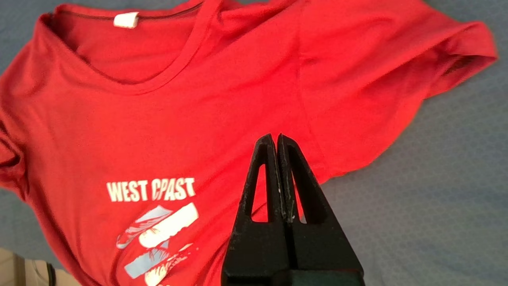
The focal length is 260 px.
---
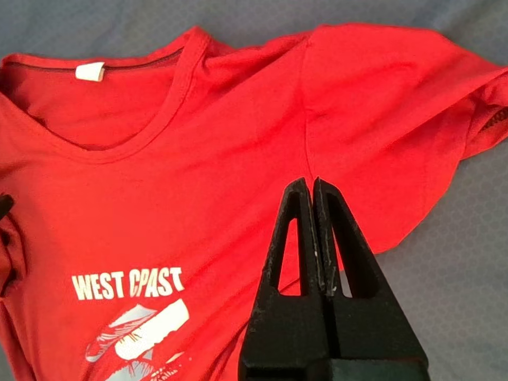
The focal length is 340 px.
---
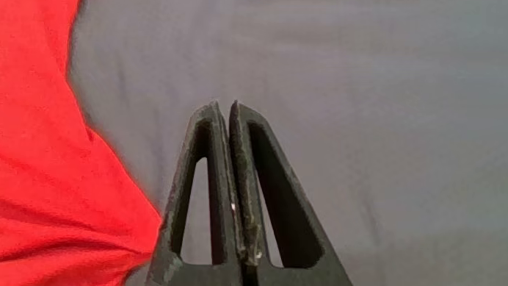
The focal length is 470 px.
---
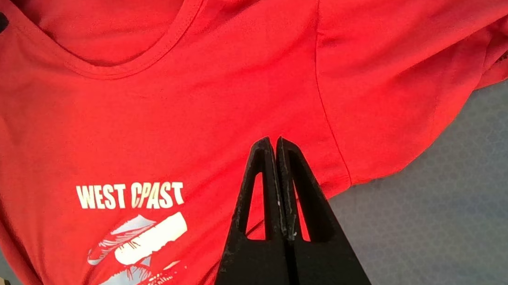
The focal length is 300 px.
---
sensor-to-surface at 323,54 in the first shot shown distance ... 9.6 inches
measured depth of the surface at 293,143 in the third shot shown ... 15.2 inches
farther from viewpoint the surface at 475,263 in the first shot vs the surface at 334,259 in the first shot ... the surface at 475,263 in the first shot
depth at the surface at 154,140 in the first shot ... 12.2 inches
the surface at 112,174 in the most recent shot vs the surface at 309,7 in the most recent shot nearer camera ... the surface at 309,7 in the most recent shot
